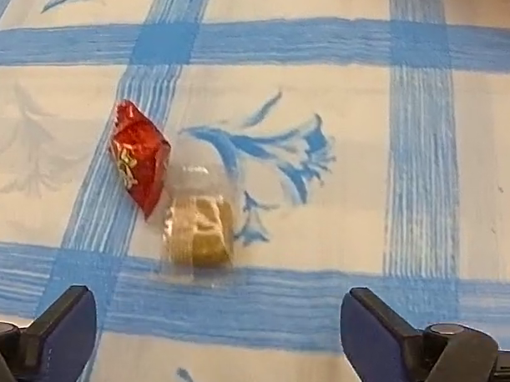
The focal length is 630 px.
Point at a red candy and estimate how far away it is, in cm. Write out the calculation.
Location: (137, 147)
Opposite edges: (121, 103), (160, 196)
Span in pixels = sqrt((160 - 121)^2 + (196 - 103)^2) = 101 px
True span ≈ 3.7 cm
Distance = focal length * true span / span in pixels = 630 * 3.7 / 101 = 23.1 cm
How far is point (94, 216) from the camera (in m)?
0.226
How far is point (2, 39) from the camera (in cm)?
30.3
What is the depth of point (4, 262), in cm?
22.1
